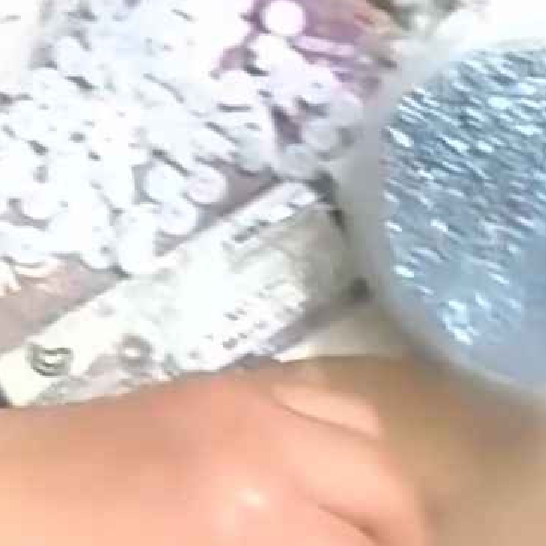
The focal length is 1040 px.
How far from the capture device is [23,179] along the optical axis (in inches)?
12.91

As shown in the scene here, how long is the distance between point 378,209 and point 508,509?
93 mm

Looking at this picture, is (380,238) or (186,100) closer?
(380,238)

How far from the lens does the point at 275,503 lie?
8.53 inches

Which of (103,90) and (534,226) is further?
(103,90)

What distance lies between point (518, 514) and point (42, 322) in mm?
151

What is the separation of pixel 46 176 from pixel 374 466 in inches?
5.77

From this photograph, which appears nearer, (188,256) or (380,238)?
(380,238)

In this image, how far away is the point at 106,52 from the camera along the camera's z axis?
0.339 m

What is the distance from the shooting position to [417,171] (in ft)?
0.936

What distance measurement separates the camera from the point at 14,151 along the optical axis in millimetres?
331

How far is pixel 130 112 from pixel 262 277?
0.068 meters

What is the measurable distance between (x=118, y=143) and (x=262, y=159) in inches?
1.81

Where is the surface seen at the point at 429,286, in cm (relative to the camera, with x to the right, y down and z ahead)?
(4.1, 0.4, 27.8)

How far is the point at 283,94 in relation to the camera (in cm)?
33.7

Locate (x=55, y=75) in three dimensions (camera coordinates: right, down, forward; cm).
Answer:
(-7.0, -6.4, 33.9)

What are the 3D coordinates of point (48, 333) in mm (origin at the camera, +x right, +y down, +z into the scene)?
(-68, 18, 313)

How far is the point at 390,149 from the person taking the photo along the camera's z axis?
0.936 ft

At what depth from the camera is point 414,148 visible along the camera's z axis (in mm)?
287

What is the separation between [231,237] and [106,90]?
6.3 centimetres

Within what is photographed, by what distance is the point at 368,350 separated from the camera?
31.8cm
